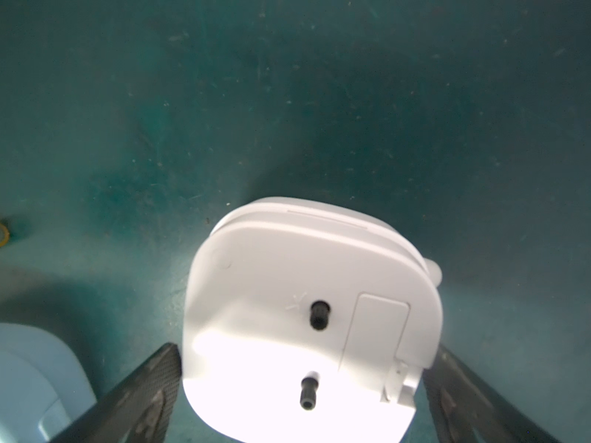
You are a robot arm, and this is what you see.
How do I reposition the tool tip sideways and up or down so it's aimed at the white alarm clock at (280, 268)?
left: 0.5 cm and up: 3.7 cm
